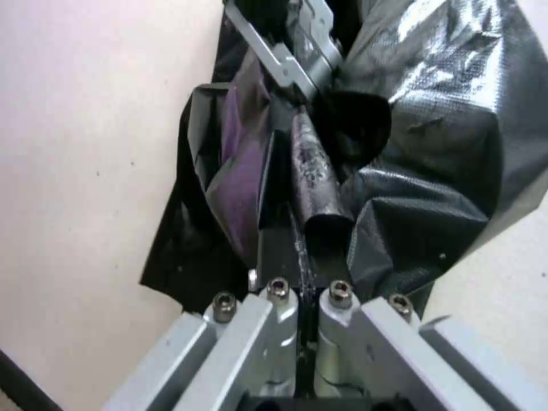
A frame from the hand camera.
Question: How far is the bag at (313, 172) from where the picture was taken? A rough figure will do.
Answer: Around 14 centimetres.

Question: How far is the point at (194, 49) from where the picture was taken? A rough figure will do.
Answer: Around 38 centimetres.

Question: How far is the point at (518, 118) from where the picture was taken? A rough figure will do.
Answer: Around 13 centimetres.

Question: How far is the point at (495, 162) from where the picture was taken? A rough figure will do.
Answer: Around 14 centimetres.

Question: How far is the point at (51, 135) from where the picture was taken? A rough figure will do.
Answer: Around 47 centimetres.

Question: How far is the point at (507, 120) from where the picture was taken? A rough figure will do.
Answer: Around 13 centimetres.

